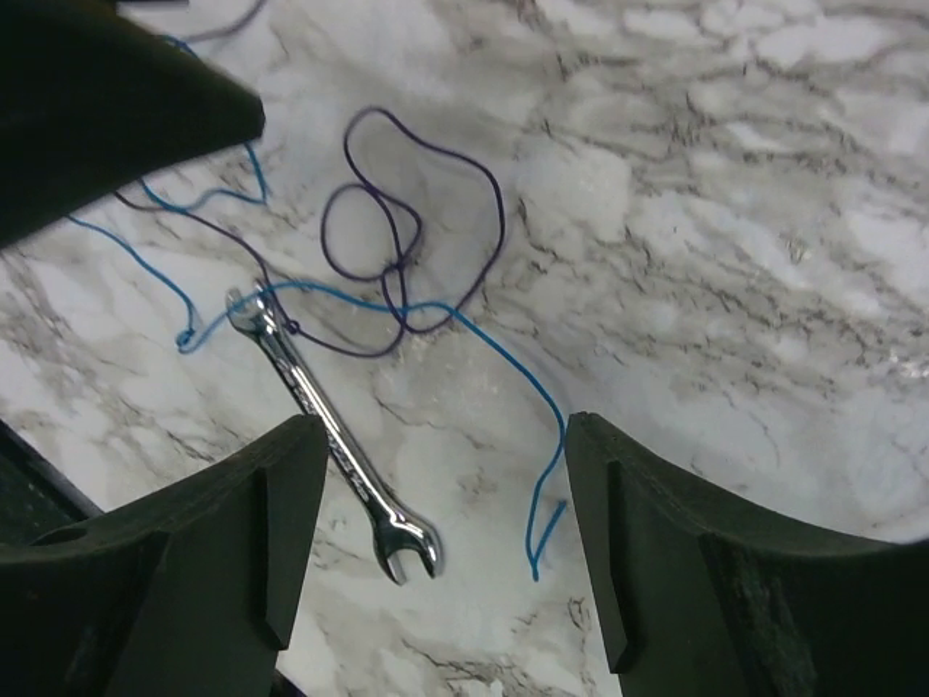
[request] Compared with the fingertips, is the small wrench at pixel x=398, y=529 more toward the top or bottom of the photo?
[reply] bottom
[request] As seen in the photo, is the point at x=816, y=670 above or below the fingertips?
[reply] below
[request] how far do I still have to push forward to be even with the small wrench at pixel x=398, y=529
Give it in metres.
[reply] 0.015 metres
